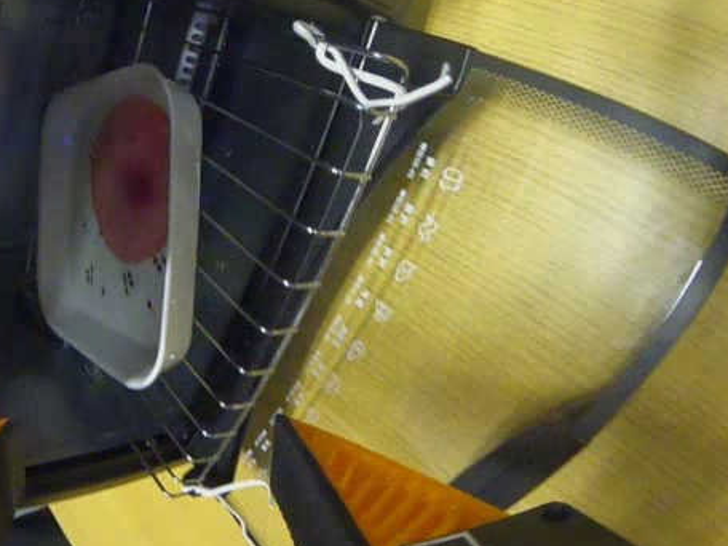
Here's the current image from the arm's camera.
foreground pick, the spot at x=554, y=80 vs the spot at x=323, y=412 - The spot at x=554, y=80
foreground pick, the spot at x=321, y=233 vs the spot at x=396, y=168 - The spot at x=321, y=233
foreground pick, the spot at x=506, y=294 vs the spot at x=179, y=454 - The spot at x=506, y=294
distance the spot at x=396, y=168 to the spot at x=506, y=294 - 7.9 cm
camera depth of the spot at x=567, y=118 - 17.4 cm
